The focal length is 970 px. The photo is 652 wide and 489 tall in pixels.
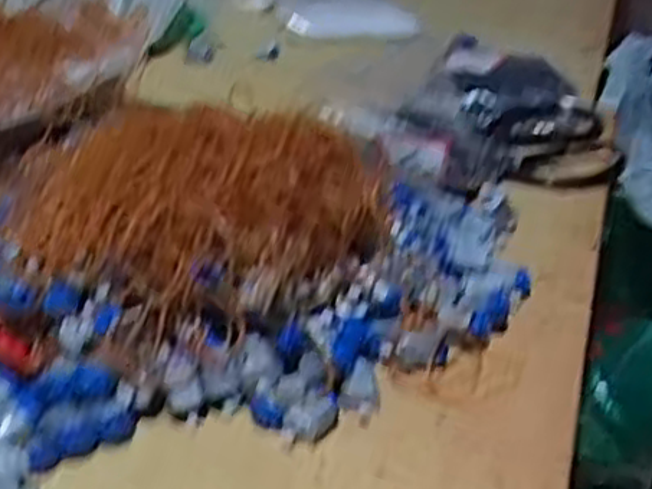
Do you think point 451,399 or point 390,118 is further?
point 390,118

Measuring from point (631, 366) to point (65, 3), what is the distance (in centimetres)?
53.1

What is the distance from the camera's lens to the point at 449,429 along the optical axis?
1.610 ft

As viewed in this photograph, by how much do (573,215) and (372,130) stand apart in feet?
0.503

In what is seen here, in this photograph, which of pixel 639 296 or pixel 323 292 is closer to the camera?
pixel 323 292

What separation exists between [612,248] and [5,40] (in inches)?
20.12

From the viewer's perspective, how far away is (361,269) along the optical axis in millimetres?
535

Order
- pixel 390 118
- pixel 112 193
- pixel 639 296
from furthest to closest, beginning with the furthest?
pixel 639 296, pixel 390 118, pixel 112 193

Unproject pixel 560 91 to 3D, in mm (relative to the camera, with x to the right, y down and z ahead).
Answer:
(187, -123, 809)

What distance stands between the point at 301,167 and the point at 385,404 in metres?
0.129

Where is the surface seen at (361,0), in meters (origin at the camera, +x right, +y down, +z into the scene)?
(0.038, -0.268, 1.087)

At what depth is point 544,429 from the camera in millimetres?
503

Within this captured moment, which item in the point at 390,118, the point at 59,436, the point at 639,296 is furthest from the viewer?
the point at 639,296

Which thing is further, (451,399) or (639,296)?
(639,296)

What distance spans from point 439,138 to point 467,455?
0.272 meters

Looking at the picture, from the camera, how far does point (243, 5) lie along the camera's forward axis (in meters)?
1.067

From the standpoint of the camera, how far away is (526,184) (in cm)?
71.8

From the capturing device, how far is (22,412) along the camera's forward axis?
0.437 metres

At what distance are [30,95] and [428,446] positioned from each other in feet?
1.107

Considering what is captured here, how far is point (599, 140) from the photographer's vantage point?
0.771 meters

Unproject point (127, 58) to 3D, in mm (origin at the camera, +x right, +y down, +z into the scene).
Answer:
(-131, -123, 634)

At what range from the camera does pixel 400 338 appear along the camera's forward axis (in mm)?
524

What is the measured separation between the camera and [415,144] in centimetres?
67.9
